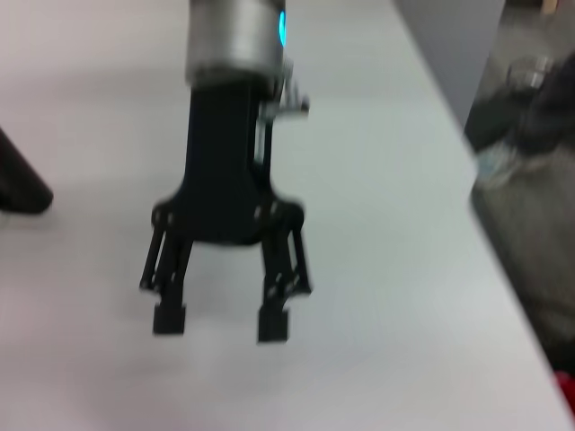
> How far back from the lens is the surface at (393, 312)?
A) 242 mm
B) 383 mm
B)
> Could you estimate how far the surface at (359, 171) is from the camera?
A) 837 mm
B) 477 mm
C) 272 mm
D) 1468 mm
B)
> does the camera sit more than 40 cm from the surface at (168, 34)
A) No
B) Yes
B)
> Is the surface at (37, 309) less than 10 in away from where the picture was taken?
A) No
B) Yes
A)
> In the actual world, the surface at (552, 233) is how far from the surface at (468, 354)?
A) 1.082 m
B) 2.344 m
A)
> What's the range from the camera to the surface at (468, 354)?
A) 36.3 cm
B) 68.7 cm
A)
